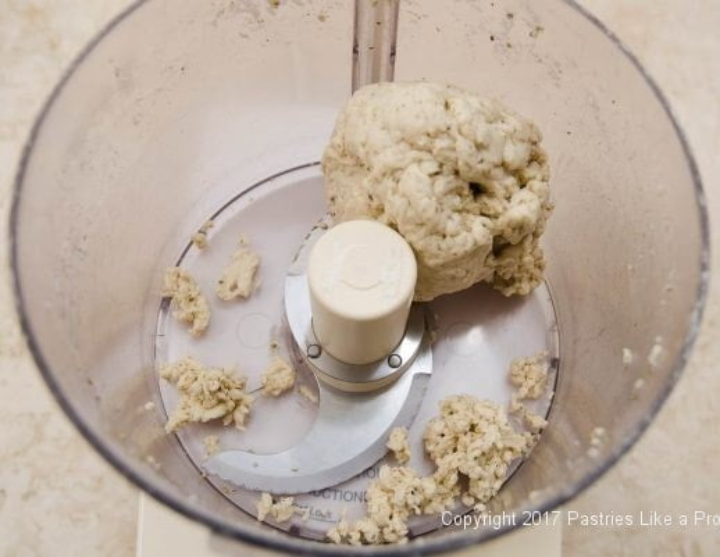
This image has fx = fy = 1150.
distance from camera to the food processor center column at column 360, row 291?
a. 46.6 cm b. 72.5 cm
a
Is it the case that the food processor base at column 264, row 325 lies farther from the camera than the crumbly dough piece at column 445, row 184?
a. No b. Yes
b
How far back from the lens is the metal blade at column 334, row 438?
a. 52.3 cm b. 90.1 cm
a
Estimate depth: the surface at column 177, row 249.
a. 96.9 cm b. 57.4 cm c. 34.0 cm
b
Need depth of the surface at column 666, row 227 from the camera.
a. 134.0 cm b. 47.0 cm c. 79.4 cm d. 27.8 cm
b
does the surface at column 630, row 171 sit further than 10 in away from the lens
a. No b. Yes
b
